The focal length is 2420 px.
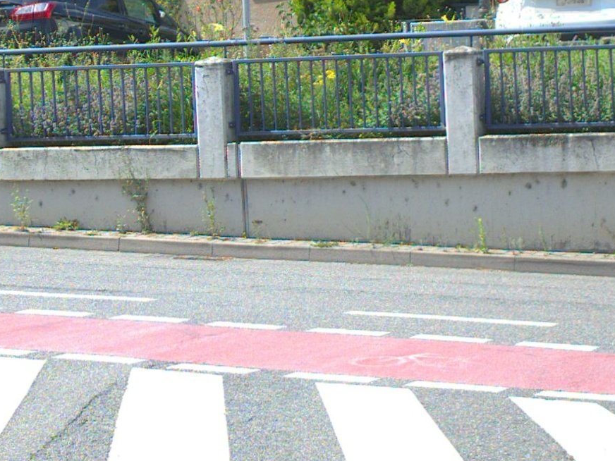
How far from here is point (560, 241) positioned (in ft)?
74.5

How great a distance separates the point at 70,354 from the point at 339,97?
10.0 m

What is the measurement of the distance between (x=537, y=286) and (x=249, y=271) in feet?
8.58

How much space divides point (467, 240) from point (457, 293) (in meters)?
3.57

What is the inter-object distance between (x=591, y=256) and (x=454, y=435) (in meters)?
11.3

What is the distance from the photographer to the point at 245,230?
2385 centimetres

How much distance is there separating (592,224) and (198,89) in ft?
14.4

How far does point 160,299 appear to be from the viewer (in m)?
18.0

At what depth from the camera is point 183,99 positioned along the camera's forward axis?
960 inches

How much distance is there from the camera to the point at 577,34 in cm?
2307

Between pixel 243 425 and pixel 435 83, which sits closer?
pixel 243 425

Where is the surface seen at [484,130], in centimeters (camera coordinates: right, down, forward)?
(166, -94, 2284)

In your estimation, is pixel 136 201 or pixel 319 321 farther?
pixel 136 201

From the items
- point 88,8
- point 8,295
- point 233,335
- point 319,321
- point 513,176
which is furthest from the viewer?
point 88,8

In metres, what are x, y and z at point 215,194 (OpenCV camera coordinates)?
(-0.91, -0.36, 23.95)

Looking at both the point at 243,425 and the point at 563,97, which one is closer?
the point at 243,425

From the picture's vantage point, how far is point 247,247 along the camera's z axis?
2338 cm

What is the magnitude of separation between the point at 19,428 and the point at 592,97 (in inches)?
499

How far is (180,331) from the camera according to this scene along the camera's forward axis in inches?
622

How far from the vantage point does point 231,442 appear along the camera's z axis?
35.4 ft

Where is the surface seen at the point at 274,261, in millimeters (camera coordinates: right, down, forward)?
(-312, 295, 23035)

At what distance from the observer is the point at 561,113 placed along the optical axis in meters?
22.8

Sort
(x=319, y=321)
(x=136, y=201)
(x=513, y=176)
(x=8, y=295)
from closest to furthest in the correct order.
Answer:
(x=319, y=321) → (x=8, y=295) → (x=513, y=176) → (x=136, y=201)
